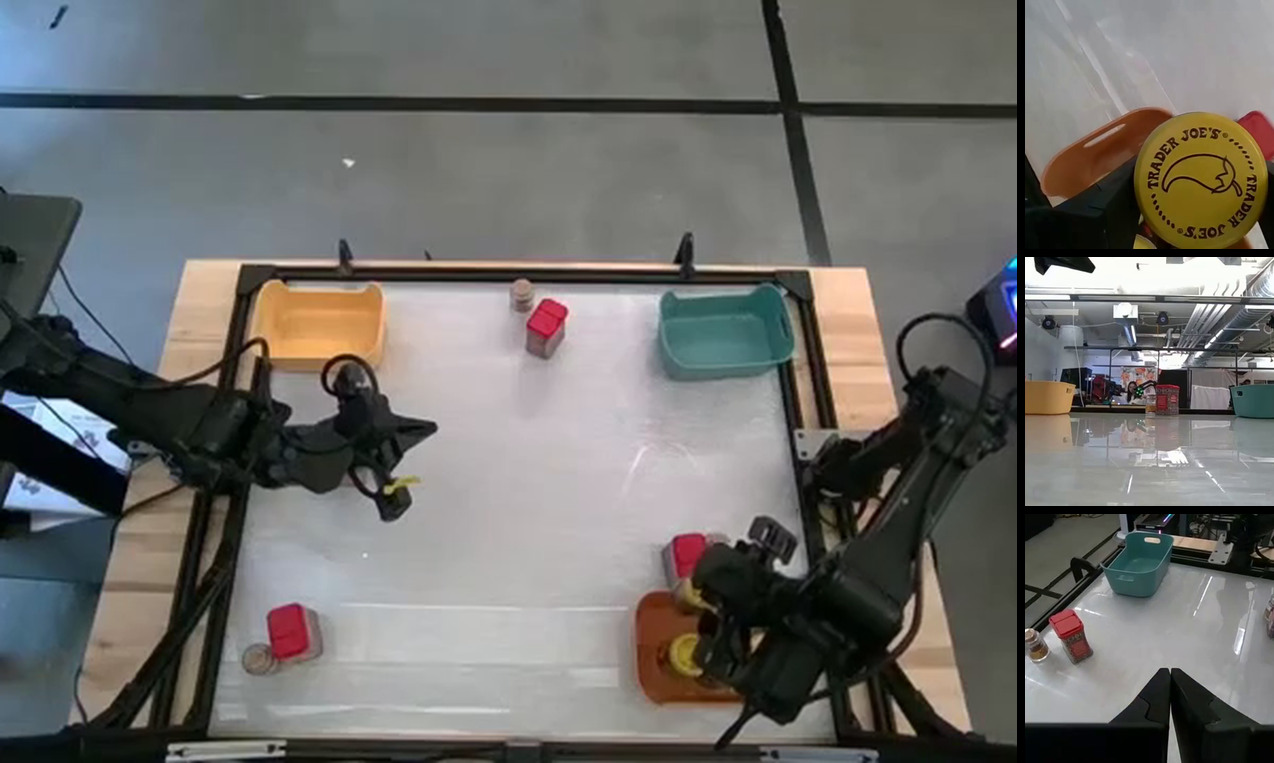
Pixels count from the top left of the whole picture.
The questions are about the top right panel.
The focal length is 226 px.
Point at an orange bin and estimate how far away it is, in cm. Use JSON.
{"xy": [1099, 149], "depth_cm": 25.9}
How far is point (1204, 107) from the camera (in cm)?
30.2
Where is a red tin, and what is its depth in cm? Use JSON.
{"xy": [1262, 133], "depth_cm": 21.7}
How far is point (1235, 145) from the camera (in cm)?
8.2
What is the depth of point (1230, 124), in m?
0.083
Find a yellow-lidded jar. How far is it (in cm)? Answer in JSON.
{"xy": [1200, 181], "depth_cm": 8.1}
